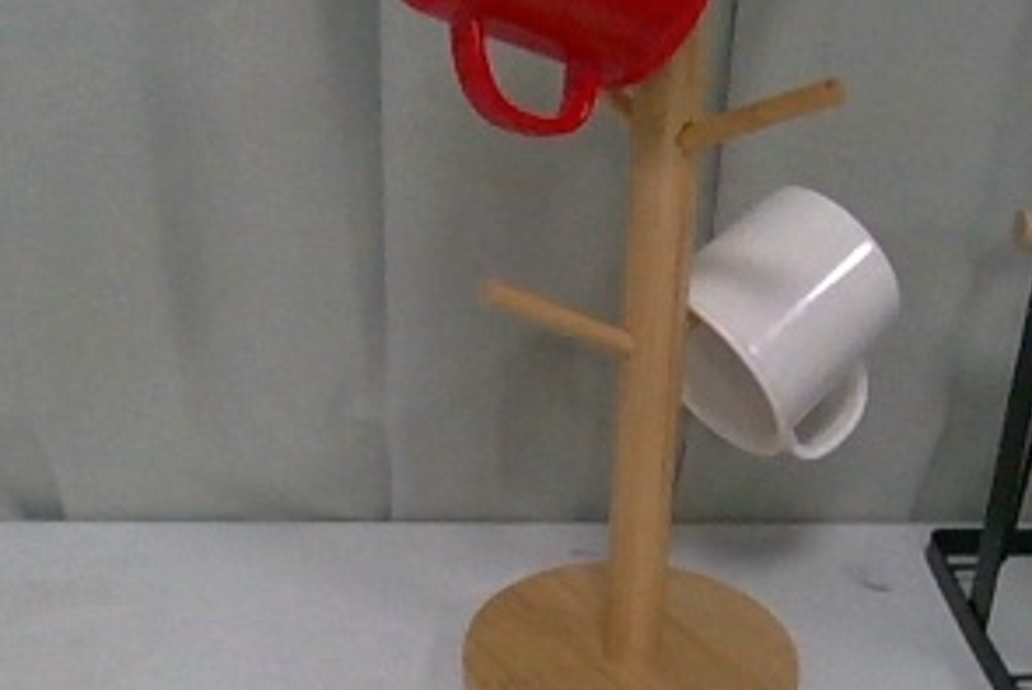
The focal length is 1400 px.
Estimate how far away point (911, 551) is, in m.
0.616
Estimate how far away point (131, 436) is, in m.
0.588
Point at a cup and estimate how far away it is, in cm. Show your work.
Position in the image: (792, 285)
Edges: (741, 445), (826, 197)
Span in pixels = √((826 − 741)² + (445 − 197)²) = 262 px
Physical span ≈ 9.0 cm
Depth = focal length × physical span ÷ span in pixels = 1400 × 9.0 ÷ 262 = 48.1 cm
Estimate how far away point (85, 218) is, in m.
0.515
